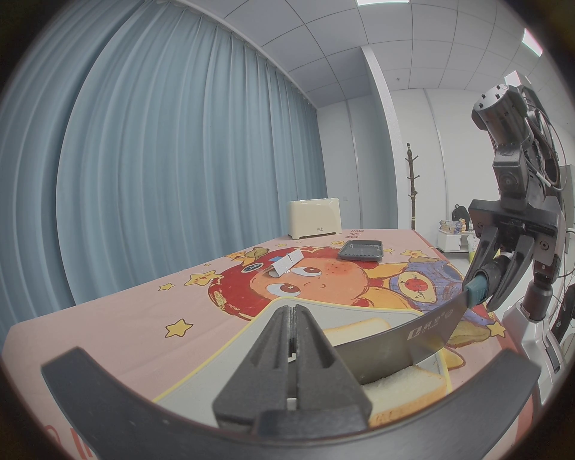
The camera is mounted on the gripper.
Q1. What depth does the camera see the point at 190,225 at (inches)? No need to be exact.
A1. 33 inches.

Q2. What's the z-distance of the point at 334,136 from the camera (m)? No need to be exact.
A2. 2.61 meters.

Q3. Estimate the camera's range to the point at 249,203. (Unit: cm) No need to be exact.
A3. 125 centimeters.

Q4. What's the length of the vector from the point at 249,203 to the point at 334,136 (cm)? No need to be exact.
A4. 239 centimeters.

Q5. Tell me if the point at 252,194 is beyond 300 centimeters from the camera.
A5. No.

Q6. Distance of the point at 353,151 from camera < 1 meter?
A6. No.

